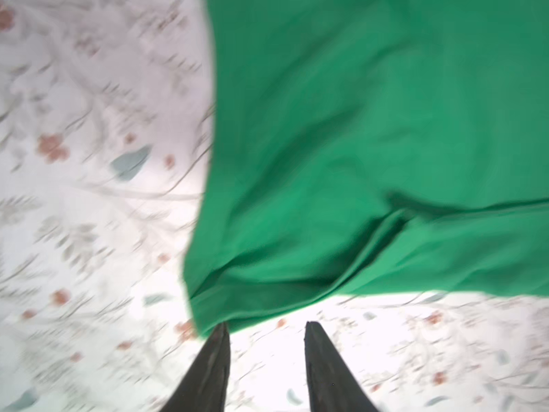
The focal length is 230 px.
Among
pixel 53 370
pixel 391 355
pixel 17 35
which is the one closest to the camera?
pixel 17 35

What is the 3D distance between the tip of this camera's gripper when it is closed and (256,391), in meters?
0.165

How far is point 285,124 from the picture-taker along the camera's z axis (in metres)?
0.176

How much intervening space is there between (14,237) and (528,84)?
0.421 m

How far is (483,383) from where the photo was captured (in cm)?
26.0

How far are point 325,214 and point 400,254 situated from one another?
7.6 cm

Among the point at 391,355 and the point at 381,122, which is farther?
the point at 391,355

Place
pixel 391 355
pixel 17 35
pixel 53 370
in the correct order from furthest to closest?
pixel 391 355
pixel 53 370
pixel 17 35

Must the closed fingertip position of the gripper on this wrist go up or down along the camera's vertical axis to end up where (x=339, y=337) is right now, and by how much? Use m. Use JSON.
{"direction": "down", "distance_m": 0.066}

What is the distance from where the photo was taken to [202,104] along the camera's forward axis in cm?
16.6

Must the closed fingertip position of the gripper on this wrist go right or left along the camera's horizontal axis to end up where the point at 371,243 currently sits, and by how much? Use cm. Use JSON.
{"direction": "right", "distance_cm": 8.3}

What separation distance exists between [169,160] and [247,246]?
8.5 cm

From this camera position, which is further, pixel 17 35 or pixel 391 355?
pixel 391 355

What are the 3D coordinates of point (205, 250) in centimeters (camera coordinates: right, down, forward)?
(-5.5, 3.3, 18.4)

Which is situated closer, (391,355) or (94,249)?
(94,249)

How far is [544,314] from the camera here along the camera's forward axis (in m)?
0.256

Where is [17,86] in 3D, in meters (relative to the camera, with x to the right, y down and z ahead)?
(-0.166, -0.073, 0.147)

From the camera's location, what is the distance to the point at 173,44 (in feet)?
0.515

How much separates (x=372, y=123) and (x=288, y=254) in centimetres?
12.0

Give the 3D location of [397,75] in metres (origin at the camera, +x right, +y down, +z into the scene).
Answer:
(0.096, -0.096, 0.181)

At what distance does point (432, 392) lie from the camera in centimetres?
25.0

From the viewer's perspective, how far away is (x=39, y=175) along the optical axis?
0.518 ft

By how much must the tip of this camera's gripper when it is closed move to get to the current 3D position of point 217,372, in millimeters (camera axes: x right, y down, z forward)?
(-16, -2, -23)

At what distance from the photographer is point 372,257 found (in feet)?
0.659

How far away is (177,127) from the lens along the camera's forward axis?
0.166m

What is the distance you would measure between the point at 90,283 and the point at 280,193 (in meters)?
0.158

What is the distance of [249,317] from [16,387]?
0.188m
